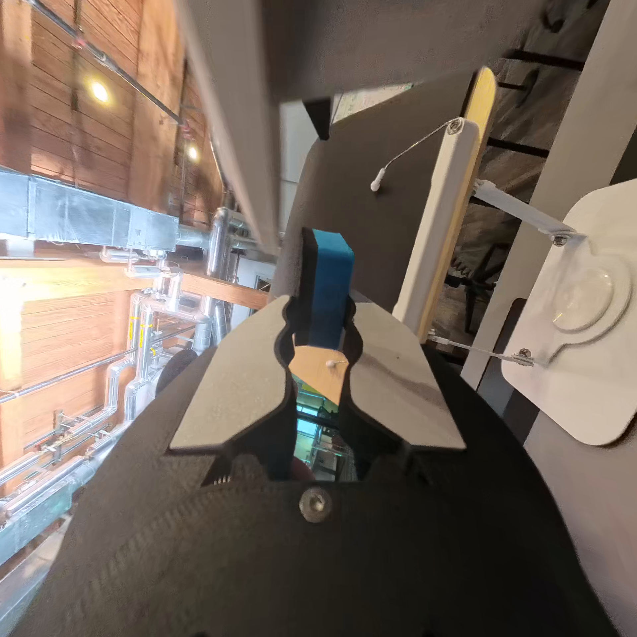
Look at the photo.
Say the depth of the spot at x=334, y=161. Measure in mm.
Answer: 360
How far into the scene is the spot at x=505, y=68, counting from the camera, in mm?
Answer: 2795
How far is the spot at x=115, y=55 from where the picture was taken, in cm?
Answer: 232.6
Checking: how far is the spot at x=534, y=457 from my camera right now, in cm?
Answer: 27.0
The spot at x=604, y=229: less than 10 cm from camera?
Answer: No
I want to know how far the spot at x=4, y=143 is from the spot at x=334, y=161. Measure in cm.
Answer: 231.8
